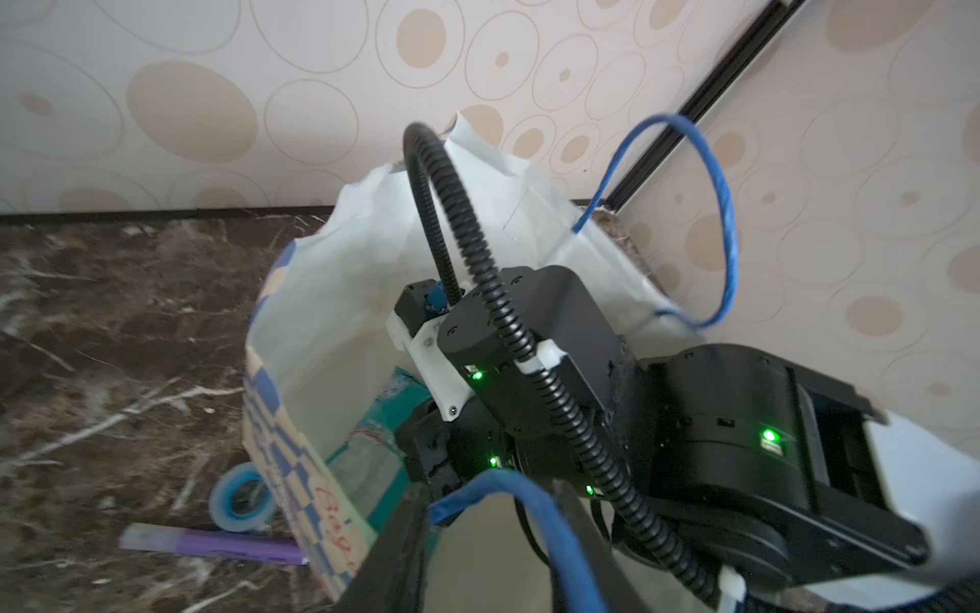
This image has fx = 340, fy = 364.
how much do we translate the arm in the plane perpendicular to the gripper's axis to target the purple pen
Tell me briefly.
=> Just 26.0 centimeters to the left and 17.6 centimeters down.
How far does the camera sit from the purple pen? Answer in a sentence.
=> I'd estimate 25.9 centimeters.
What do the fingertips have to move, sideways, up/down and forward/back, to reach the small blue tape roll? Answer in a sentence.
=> The move is 20.6 centimeters to the left, 18.9 centimeters down and 11.4 centimeters forward.
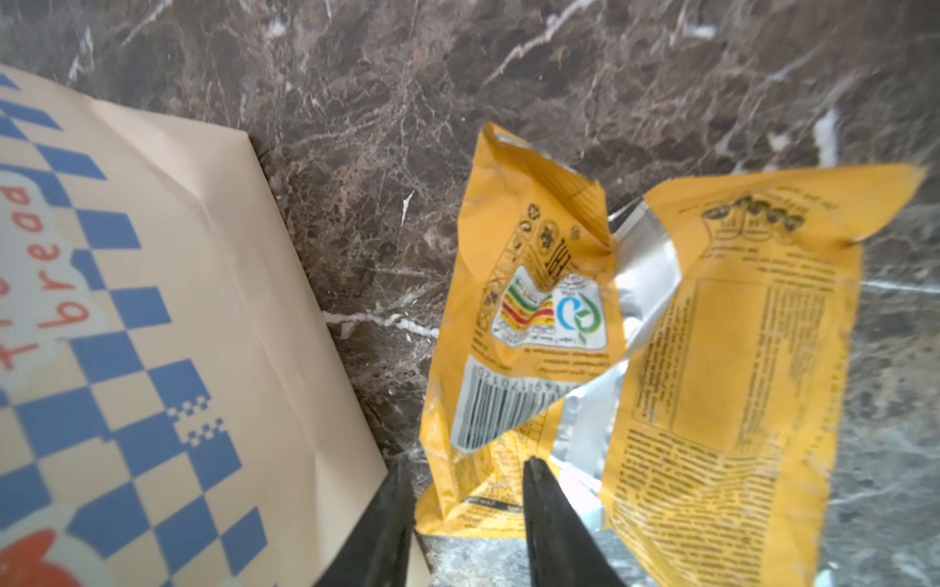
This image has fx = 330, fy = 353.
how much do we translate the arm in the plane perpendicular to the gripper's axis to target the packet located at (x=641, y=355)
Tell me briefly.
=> Just 5.5 centimeters to the right and 2.3 centimeters up.
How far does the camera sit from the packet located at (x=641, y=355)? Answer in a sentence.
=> I'd estimate 10.6 centimeters.
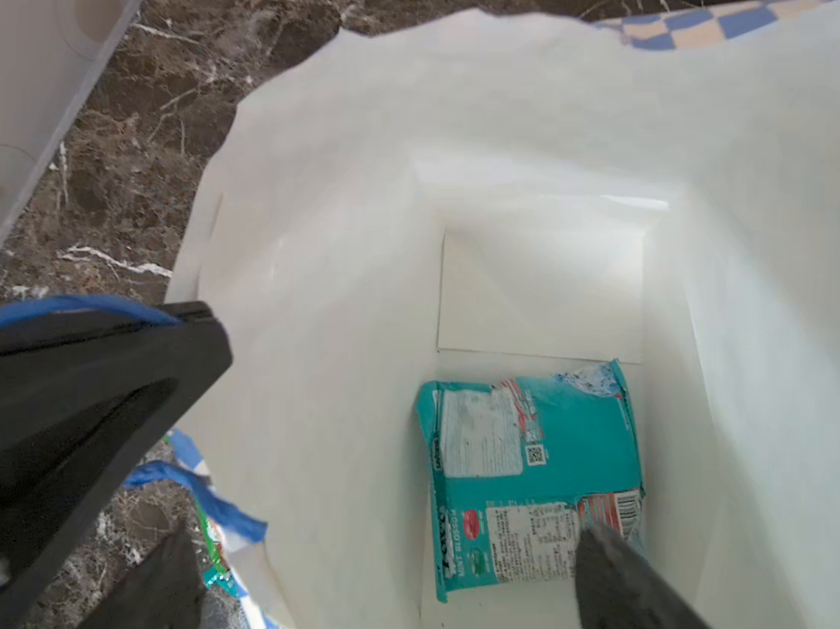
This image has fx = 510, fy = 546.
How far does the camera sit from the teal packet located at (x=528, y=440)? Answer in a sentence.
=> I'd estimate 35.0 centimeters.
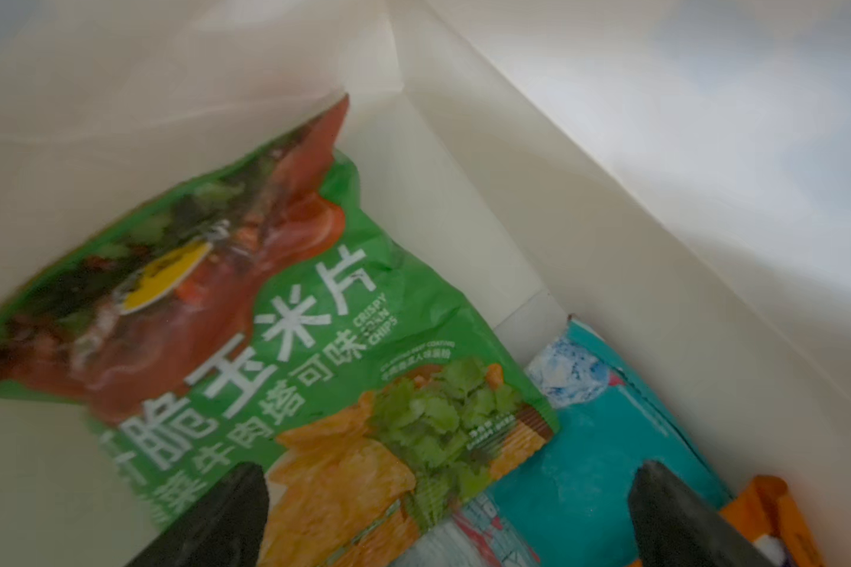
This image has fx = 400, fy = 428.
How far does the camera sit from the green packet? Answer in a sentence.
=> I'd estimate 9.8 centimeters.
